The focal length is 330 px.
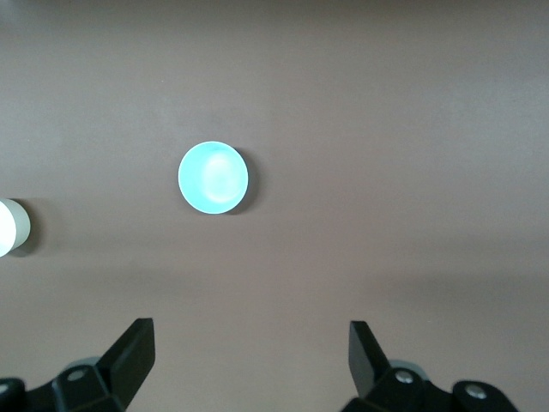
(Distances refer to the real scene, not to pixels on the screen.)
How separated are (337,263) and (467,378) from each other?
309 millimetres

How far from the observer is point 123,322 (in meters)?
0.659

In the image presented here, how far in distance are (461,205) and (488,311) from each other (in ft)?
0.622

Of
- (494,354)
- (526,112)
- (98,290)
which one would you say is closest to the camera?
(526,112)

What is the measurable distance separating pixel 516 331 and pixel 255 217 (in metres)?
0.490

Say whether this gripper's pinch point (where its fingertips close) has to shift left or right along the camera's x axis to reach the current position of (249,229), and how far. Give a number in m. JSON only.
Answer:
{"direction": "left", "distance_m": 0.039}

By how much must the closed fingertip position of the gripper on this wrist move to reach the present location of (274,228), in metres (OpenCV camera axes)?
(0.006, -0.022, 0.431)

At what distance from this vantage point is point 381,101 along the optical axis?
54.4 cm

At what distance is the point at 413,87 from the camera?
1.754 feet

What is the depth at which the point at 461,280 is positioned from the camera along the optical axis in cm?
56.3

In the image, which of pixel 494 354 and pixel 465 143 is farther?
pixel 494 354

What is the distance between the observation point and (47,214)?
2.133 feet

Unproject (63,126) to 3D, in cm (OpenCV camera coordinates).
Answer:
(-40.5, -15.3, 62.3)

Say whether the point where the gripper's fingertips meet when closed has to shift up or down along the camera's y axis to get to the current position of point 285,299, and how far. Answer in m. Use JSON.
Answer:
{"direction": "down", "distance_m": 0.110}

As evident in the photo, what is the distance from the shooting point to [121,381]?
0.118m

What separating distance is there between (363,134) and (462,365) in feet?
1.450

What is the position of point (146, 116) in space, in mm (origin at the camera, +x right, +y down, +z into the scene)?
(-237, -165, 599)

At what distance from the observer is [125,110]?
0.603 meters

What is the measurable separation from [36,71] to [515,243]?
90.5cm

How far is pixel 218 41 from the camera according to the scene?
56.6 centimetres

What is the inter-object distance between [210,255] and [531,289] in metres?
0.555

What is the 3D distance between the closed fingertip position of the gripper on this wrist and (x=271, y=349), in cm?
50.6

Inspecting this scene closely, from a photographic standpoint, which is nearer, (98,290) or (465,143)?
(465,143)

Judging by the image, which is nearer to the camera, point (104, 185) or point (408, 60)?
point (408, 60)

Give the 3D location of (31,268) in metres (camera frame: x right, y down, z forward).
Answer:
(-0.500, 0.124, 0.670)

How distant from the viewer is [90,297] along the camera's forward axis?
662 mm

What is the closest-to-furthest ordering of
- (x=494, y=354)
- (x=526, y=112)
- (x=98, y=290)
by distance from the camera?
1. (x=526, y=112)
2. (x=494, y=354)
3. (x=98, y=290)
